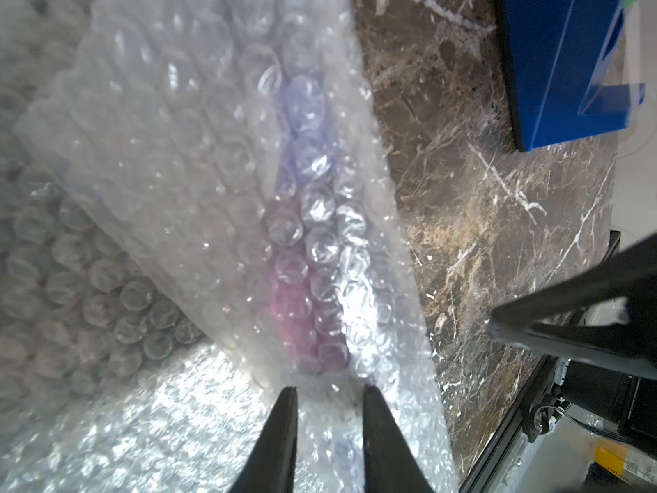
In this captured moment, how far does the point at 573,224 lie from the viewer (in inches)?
14.14

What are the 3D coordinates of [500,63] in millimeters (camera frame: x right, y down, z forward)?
(131, -130, 209)

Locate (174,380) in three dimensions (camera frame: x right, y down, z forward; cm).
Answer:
(-6.1, 5.0, 10.9)

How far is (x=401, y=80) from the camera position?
0.510 ft

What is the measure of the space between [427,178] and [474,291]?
0.11 m

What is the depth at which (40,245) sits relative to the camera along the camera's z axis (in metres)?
0.08

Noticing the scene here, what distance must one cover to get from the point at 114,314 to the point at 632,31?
67.9 centimetres

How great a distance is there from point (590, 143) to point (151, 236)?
48.8cm

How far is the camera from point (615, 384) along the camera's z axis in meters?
0.33

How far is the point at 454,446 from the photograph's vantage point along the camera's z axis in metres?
0.26

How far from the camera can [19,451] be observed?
86 mm

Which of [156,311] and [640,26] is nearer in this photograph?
[156,311]

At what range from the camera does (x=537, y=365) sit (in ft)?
1.18

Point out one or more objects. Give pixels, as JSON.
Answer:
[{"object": "wine bottle", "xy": [296, 307]}]

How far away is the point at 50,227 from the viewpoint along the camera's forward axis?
0.273ft

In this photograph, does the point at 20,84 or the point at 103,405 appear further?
the point at 103,405

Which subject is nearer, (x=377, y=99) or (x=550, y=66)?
(x=377, y=99)
